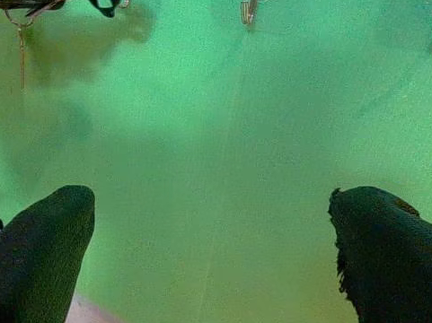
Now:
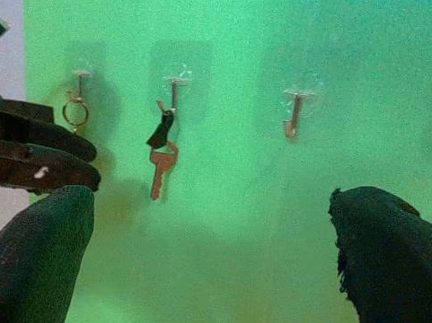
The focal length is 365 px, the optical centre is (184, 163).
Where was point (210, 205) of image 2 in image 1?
[166, 104]
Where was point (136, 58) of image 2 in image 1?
out of view
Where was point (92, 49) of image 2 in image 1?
out of view
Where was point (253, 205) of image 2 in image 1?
[209, 102]
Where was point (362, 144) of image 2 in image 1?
[319, 29]
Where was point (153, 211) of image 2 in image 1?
[107, 116]
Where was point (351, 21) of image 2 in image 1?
out of view
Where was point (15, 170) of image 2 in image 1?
moved
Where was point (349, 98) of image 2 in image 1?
out of view
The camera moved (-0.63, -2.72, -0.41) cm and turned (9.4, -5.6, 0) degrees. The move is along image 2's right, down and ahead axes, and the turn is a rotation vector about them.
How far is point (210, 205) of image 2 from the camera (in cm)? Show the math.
Same point in image 1: (166, 104)
Lens distortion: small
With the camera's turn undone = (166, 104) rotated by (-9.4, 5.6, 0) degrees = (202, 164)
Parallax in y = 164 - 205 = -41 px
Pixels from centre = 164 - 163 = 1 px
Depth = (focal length * move down - pixels from centre * move ahead) / parallax = (365 * (-2.72) - 1 * (-0.41)) / (-41) = (-992.8 - (-0.41)) / (-41) = -992.39 / (-41) = 24.2 cm
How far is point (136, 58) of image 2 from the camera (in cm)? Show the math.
Same point in image 1: out of view, so can't triangulate
Estimated depth ≈ 26.7 cm
